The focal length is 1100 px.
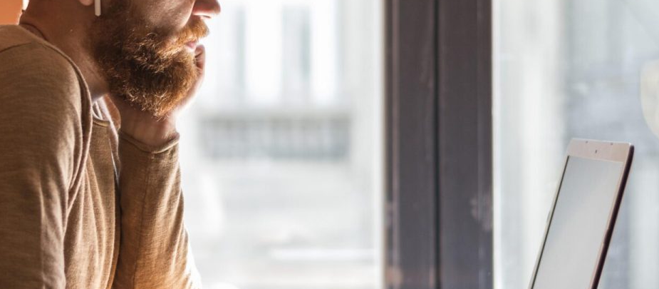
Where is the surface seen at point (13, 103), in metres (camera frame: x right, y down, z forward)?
(-0.31, -0.04, 1.05)

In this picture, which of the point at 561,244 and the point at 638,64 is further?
the point at 638,64

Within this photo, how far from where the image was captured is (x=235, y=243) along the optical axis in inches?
88.5

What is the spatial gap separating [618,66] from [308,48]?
0.62 m

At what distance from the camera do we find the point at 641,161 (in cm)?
231

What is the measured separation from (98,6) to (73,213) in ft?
0.83

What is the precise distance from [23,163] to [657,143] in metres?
1.59

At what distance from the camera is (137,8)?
133cm

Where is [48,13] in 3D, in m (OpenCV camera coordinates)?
(-0.34, -0.16, 1.32)

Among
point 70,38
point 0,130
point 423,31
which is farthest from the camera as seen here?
point 423,31

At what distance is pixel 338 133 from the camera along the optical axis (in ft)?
7.40

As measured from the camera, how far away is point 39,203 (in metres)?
1.02

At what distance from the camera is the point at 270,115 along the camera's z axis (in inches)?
88.9

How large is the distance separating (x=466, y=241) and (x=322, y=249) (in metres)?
0.29

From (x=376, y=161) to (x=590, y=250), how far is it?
106cm

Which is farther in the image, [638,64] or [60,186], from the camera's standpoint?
[638,64]

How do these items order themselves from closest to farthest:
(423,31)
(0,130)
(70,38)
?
(0,130), (70,38), (423,31)

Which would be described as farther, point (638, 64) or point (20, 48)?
point (638, 64)

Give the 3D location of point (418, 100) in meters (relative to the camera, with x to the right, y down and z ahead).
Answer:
(0.17, -0.09, 2.19)

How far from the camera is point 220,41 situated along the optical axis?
7.34ft

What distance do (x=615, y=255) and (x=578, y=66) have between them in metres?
0.39

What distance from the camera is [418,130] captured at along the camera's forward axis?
7.20 feet

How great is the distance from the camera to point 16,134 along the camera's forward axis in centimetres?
103
